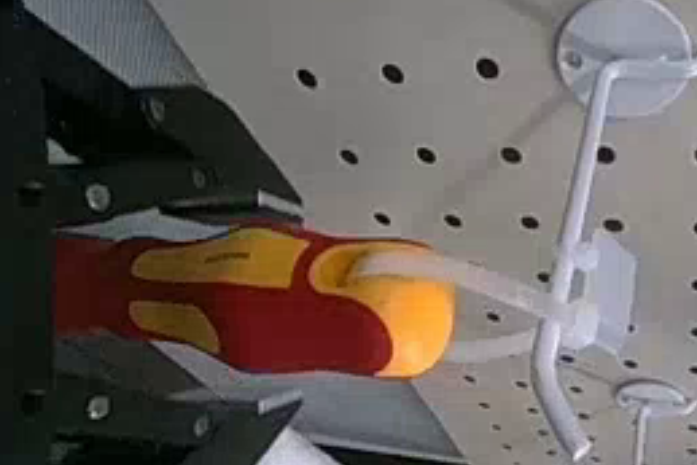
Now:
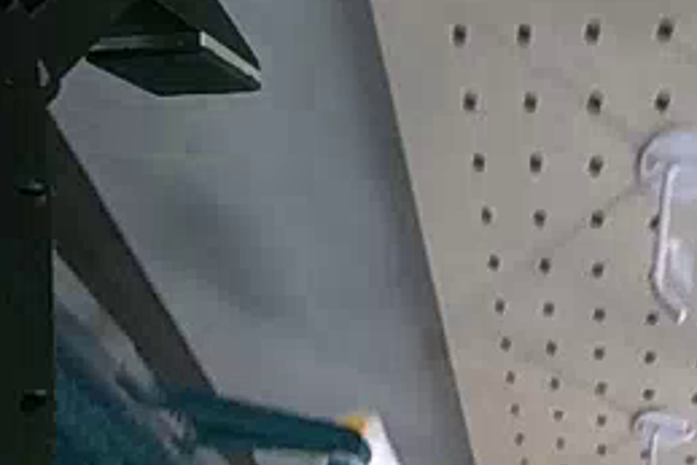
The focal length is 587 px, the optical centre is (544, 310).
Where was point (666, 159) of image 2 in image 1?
[603, 54]
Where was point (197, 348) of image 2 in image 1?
hidden
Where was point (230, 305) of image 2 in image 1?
hidden
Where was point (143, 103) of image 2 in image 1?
out of view
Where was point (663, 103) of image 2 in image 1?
out of view
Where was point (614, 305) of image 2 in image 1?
hidden
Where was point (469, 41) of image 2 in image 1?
out of view
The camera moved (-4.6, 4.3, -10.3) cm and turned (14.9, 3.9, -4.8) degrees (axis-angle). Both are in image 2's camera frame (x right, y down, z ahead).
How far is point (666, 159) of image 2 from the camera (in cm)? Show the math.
Match in image 1: (603, 54)
Lens distortion: small
With the camera's turn undone = (603, 54) rotated by (-14.9, -3.9, 4.8) degrees = (573, 225)
Disparity in x = 573 - 666 = -93 px
Pixels from centre = 573 - 544 = 29 px
Depth = (focal length * move right - pixels from centre * move ahead) / disparity = (587 * (-4.6) - 29 * (-10.3)) / (-93) = (-2700.2 - (-298.7)) / (-93) = -2401.5 / (-93) = 25.8 cm
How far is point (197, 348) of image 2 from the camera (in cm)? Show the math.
Match in image 1: hidden, so can't triangulate
Depth by eye ~ 48.1 cm
